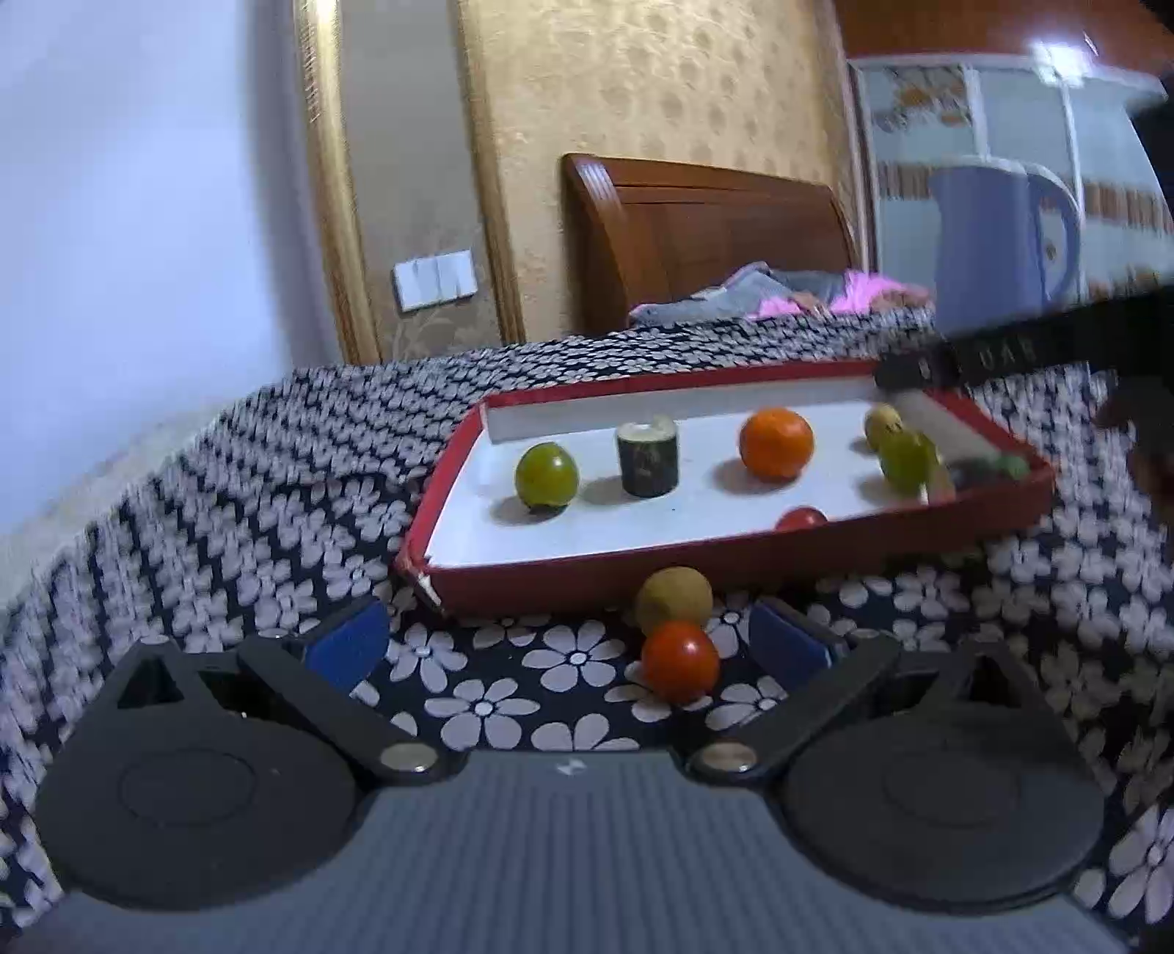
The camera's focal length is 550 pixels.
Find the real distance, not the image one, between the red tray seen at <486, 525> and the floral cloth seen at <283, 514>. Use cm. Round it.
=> That's roughly 15 cm.
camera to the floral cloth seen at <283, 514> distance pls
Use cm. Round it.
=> It's about 33 cm away.
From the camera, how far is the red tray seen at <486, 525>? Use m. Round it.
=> Around 0.29 m.
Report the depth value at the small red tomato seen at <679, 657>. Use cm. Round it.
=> It's about 16 cm away.
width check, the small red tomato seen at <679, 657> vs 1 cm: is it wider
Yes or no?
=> Yes.
